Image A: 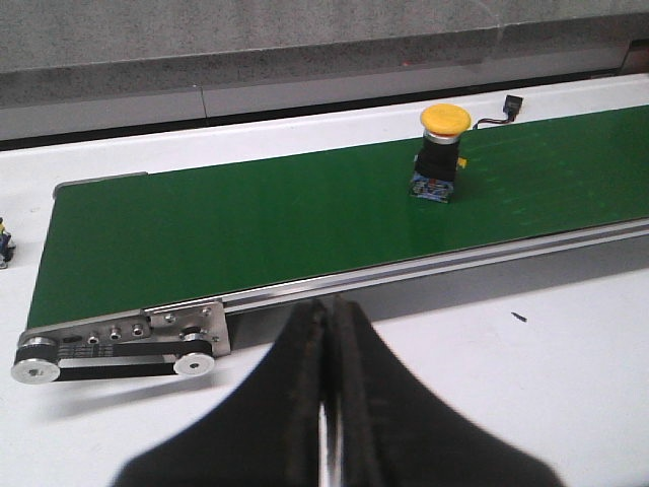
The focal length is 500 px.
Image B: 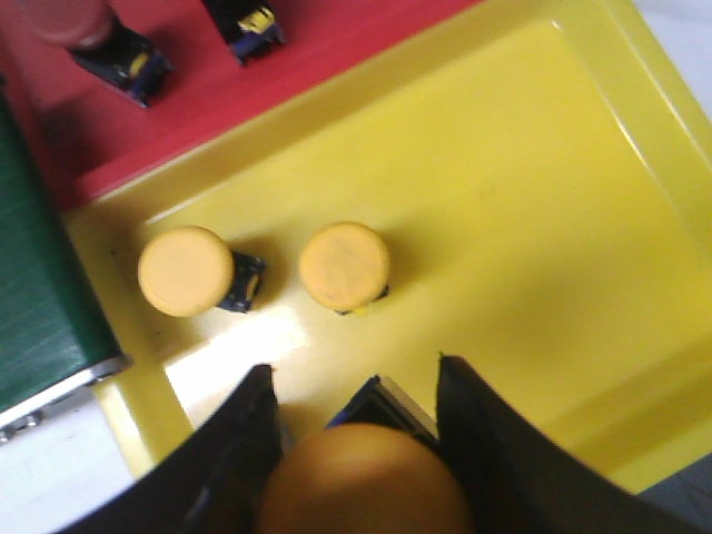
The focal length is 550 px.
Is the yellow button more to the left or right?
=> left
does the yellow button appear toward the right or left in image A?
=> right
